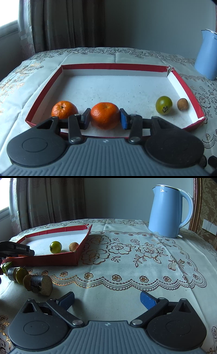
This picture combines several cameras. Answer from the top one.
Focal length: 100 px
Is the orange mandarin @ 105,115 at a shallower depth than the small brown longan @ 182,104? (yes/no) yes
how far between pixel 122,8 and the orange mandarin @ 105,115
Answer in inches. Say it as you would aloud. forty-five inches
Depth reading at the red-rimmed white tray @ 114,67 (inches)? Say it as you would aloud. ten inches
